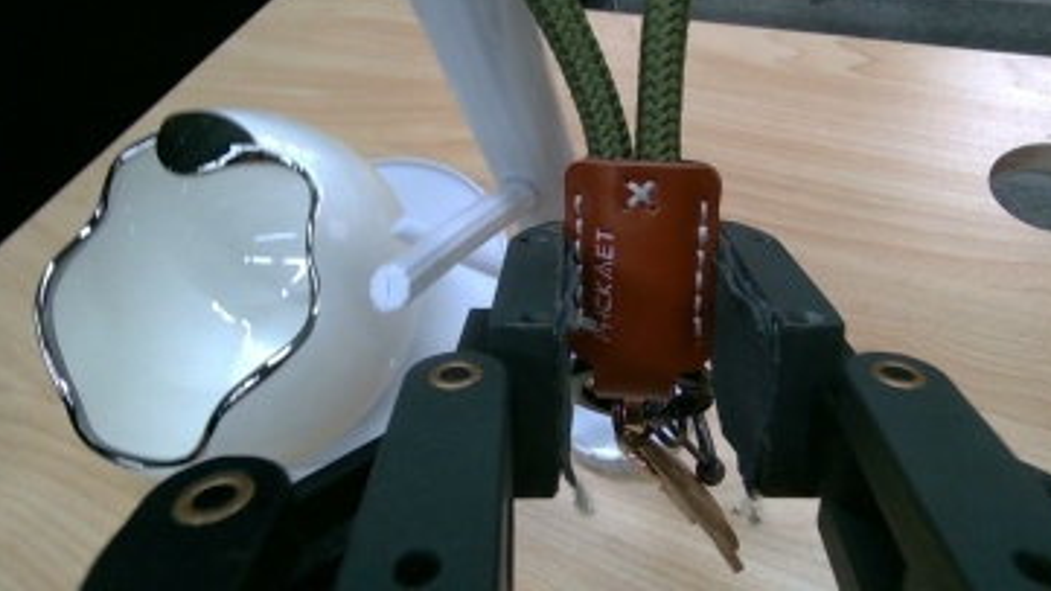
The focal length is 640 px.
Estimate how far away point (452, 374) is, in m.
0.070
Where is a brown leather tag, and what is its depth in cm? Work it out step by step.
Position in the image: (641, 219)
Edge pixels: (633, 398), (643, 163)
Size in pixels = √((643 - 633)² + (398 - 163)²) = 235 px
Actual size ≈ 3.2 cm
Depth = focal length · actual size / size in pixels = 640 · 3.2 / 235 = 8.7 cm
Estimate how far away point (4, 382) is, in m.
0.327
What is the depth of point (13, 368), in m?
0.332
